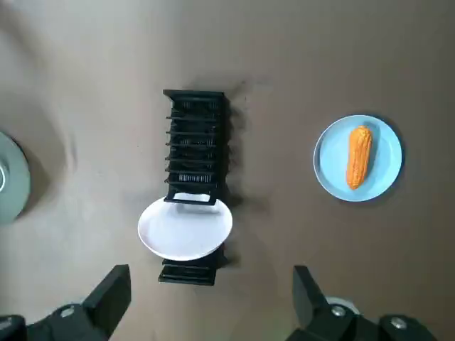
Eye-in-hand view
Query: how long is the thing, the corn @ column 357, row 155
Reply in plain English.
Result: 0.131 meters or so.
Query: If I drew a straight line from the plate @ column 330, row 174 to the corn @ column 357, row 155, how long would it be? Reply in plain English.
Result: Straight line: 0.071 meters.
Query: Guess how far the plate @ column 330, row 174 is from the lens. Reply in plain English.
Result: The depth is 0.606 meters.
